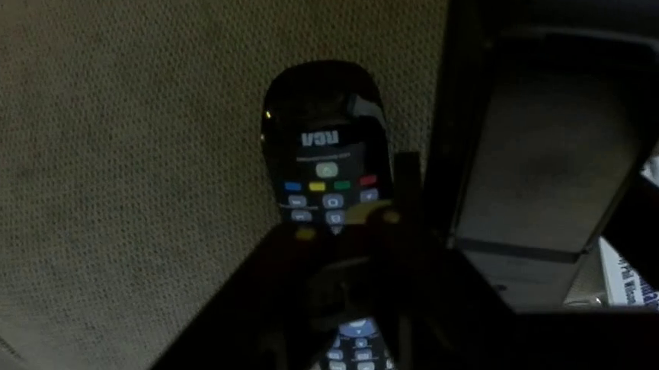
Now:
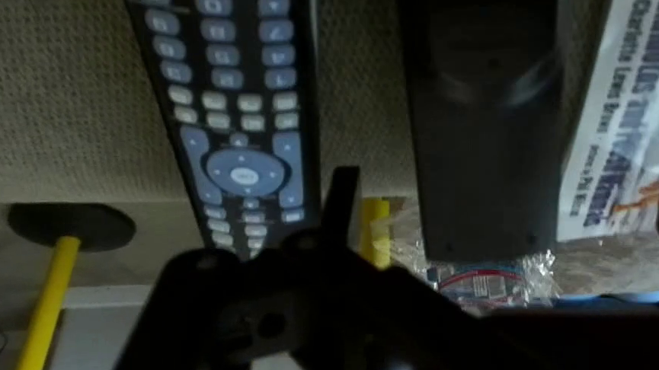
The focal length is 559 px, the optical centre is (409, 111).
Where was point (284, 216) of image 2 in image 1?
hidden
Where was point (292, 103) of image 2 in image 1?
hidden
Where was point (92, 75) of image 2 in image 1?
hidden
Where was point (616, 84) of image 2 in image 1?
hidden
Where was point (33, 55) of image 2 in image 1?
[219, 263]
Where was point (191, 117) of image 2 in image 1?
hidden
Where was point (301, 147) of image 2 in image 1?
hidden
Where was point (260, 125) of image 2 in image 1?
hidden
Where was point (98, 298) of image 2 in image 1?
out of view
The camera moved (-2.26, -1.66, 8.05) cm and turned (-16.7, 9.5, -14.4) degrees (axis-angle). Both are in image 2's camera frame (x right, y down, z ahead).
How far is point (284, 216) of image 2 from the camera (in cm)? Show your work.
Same point in image 1: hidden, so can't triangulate
Depth: about 20.0 cm
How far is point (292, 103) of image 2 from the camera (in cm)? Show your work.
Same point in image 1: hidden, so can't triangulate
Depth: about 15.8 cm
